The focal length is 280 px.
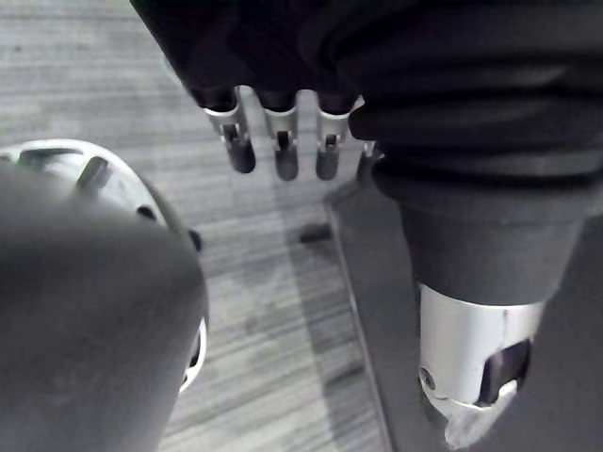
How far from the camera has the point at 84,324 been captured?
0.11m

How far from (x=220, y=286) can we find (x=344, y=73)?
1.889 ft

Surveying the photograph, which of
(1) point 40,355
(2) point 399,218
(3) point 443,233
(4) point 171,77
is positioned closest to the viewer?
(3) point 443,233

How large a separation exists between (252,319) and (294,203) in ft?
0.90

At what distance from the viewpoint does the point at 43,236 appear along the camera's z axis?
12.6 centimetres

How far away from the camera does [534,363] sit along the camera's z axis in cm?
19.7

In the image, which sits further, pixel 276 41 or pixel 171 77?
pixel 171 77

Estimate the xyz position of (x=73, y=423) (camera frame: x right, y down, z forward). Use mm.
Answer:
(-86, 68, 101)

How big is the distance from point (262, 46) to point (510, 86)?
0.06m

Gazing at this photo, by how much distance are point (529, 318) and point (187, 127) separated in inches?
25.86

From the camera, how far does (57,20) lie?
0.53 m

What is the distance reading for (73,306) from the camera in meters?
0.11

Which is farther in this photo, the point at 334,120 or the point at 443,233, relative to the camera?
the point at 334,120

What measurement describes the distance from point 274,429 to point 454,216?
2.232ft

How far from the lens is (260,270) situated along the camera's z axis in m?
0.62

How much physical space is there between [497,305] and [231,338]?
1.905 feet

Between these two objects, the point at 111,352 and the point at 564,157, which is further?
the point at 111,352

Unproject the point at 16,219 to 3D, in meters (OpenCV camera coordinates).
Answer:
(-0.132, -0.007, 0.126)

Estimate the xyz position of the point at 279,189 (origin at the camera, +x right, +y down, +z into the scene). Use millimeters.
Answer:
(-71, -106, 656)

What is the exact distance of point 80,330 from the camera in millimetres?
112

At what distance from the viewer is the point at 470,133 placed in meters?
0.05

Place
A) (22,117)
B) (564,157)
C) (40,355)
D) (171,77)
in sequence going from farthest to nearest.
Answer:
(171,77)
(22,117)
(40,355)
(564,157)

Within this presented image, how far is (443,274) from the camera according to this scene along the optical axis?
3.06 inches
